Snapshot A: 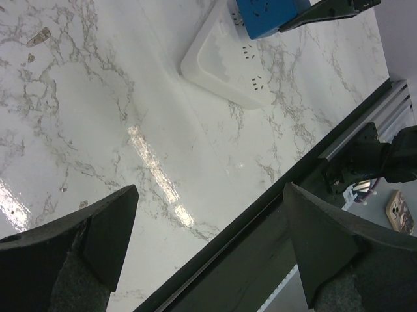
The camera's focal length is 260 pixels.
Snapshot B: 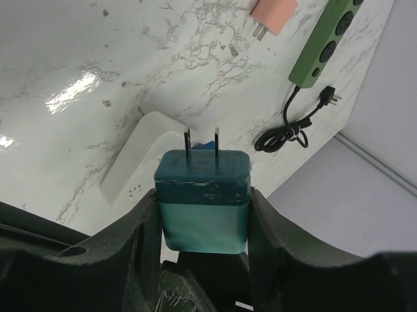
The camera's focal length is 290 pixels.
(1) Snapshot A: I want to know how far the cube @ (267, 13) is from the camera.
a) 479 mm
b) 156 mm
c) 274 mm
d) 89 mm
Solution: c
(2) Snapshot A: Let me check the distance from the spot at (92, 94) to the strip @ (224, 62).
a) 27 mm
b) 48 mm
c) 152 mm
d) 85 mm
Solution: c
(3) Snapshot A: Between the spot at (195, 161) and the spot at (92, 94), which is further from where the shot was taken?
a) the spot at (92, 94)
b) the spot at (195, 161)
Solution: b
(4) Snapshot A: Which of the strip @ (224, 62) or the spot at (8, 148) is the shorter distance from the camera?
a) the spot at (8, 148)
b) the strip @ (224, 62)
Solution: a
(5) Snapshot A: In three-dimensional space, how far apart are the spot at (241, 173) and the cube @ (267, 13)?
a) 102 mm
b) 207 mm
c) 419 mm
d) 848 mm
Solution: b
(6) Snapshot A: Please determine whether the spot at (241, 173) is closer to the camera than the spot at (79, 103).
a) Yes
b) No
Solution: b
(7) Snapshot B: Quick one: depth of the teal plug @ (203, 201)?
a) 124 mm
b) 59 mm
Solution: a
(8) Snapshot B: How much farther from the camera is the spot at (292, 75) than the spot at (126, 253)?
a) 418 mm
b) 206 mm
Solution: a
